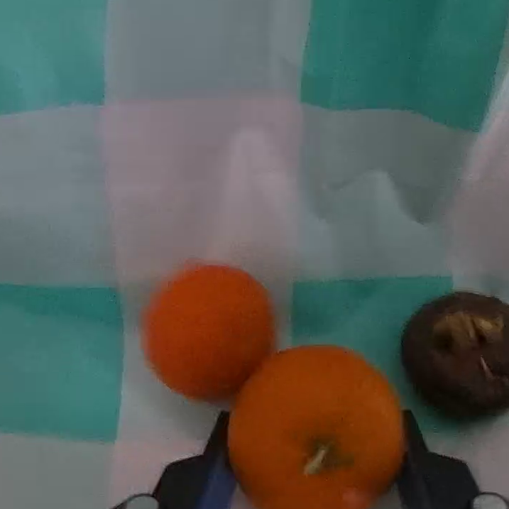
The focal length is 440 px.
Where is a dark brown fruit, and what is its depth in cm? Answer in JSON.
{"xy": [468, 352], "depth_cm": 12.2}
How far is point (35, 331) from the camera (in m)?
0.126
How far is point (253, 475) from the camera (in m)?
0.095
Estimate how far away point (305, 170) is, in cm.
12.2
